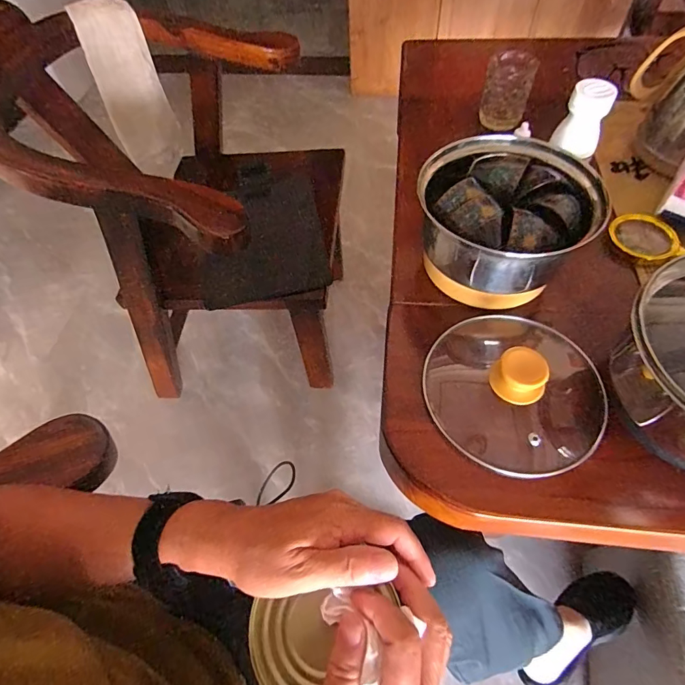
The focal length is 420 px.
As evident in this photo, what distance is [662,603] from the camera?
0.62m

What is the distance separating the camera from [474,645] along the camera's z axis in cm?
40.2

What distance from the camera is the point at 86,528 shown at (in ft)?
1.01

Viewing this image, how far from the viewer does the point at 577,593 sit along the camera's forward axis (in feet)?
2.40

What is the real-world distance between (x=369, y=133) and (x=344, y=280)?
812mm

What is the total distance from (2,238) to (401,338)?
171.6 centimetres

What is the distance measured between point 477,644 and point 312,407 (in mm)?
771

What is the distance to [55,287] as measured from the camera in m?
1.38

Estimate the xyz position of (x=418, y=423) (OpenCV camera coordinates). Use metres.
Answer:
(0.066, 0.070, 0.366)

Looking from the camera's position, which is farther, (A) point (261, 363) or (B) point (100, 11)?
(A) point (261, 363)

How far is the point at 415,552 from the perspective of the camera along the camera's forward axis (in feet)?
0.91

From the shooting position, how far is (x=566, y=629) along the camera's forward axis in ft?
2.13

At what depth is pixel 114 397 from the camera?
116.9 cm

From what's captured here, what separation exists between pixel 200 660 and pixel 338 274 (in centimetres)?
111.3

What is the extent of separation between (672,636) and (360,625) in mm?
617

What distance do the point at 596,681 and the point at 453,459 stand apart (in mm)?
744

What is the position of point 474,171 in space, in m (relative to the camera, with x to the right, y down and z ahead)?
(0.130, -0.168, 0.416)

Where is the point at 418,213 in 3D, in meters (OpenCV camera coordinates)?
(0.086, -0.146, 0.480)

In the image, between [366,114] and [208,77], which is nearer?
[208,77]

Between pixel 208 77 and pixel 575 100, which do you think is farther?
pixel 208 77

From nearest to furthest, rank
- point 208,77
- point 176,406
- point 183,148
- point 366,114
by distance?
point 208,77 → point 183,148 → point 176,406 → point 366,114

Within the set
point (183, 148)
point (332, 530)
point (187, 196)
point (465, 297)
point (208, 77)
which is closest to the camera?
point (332, 530)

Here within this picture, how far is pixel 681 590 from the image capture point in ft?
1.99
